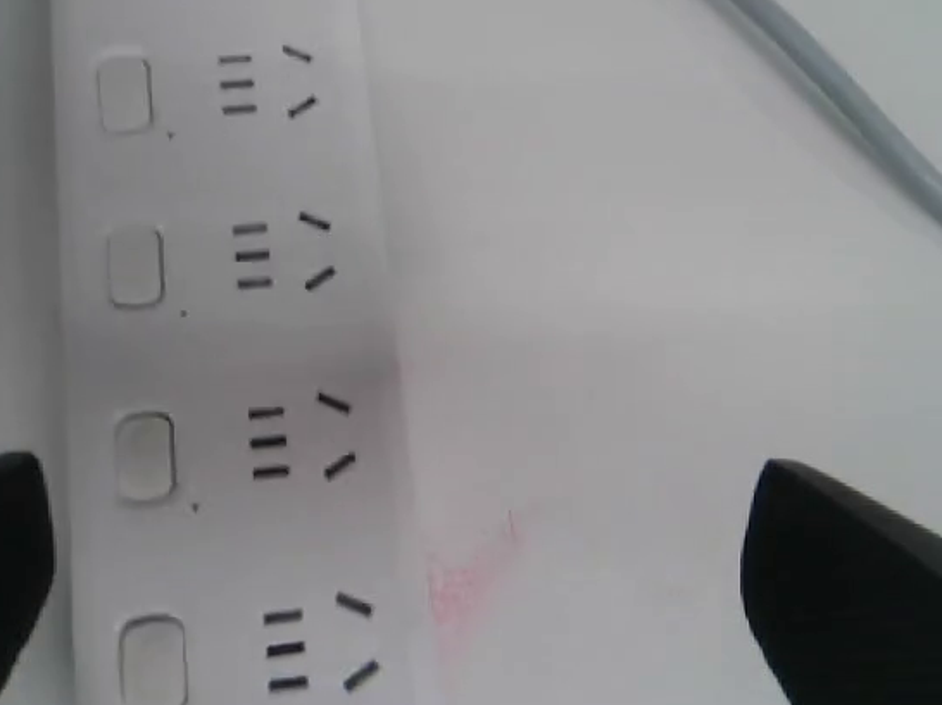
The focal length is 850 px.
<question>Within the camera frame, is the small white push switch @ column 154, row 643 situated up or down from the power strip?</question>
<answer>Down</answer>
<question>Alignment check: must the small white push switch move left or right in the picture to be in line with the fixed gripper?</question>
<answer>Right</answer>
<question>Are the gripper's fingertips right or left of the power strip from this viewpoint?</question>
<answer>Right</answer>
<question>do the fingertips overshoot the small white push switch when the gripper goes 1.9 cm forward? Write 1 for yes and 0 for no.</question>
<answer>0</answer>
